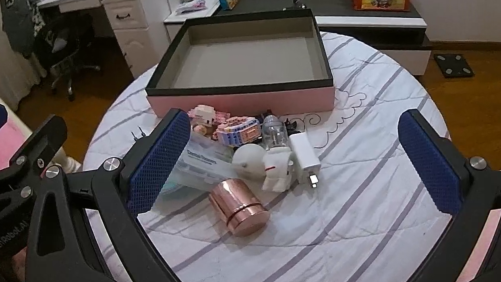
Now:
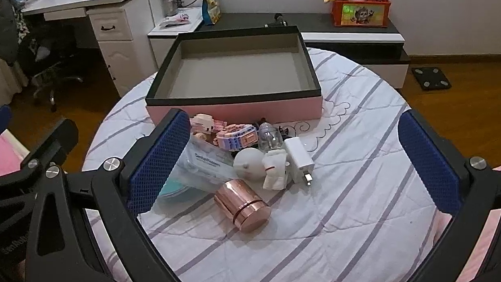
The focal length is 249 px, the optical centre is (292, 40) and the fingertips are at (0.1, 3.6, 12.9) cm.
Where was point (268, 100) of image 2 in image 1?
[275, 90]
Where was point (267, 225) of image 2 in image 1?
[265, 230]
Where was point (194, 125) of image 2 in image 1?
[194, 117]
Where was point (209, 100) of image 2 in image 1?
[213, 90]
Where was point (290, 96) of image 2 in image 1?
[300, 86]
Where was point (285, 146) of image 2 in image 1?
[290, 142]
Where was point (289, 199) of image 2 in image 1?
[291, 201]
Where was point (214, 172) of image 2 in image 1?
[208, 170]
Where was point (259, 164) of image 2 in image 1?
[259, 163]
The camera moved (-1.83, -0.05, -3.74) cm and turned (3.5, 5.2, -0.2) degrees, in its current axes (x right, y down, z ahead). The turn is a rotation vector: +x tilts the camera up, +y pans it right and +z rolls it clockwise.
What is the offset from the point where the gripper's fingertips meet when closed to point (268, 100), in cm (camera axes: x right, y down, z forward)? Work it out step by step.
Same point in image 1: (275, 90)
Lens distortion: small
With the camera's turn undone = (275, 90) rotated by (-3.5, -5.2, 0.2) degrees = (251, 107)
Disparity in x = 251 − 268 = -17 px
Pixels from centre = 251 − 292 = -41 px
Depth = (focal length × move right − pixels from centre × move ahead) ÷ disparity = (249 × (-1.83) − (-41) × (-3.74)) ÷ (-17) = (-455.67 − 153.34) ÷ (-17) = -609.01 ÷ (-17) = 35.8 cm
Right of the camera ≈ -3.6 cm
Down from the camera ≈ 8.7 cm
From the fingertips = (right, down, depth) − fingertips = (-3.6, 8.7, 35.8) − (0.1, 3.6, 12.9) = (-3.7, 5.1, 22.9) cm
Between the fingers? no
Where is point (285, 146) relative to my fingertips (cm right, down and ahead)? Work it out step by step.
Same point in image 1: (290, 142)
Lens distortion: small
With the camera's turn undone = (290, 142) rotated by (-3.5, -5.2, 0.2) degrees = (267, 161)
Disparity in x = 267 − 285 = -18 px
Pixels from centre = 267 − 292 = -25 px
Depth = (focal length × move right − pixels from centre × move ahead) ÷ disparity = (249 × (-1.83) − (-25) × (-3.74)) ÷ (-18) = (-455.67 − 93.5) ÷ (-18) = -549.17 ÷ (-18) = 30.5 cm
Right of the camera ≈ -0.9 cm
Down from the camera ≈ 13.8 cm
From the fingertips = (right, down, depth) − fingertips = (-0.9, 13.8, 30.5) − (0.1, 3.6, 12.9) = (-1.0, 10.2, 17.6) cm
Between the fingers? no
